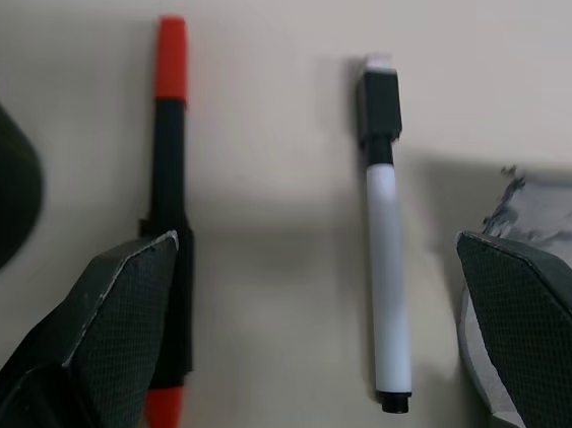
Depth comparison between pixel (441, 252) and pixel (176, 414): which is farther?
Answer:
pixel (441, 252)
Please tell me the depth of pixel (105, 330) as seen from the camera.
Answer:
6.4 cm
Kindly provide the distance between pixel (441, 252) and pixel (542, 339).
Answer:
6.3 cm
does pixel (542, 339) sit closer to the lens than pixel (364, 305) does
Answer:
yes
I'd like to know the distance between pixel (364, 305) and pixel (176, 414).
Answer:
6.0 cm
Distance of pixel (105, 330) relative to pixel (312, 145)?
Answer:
9.2 cm
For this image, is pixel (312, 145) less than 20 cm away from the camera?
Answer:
yes
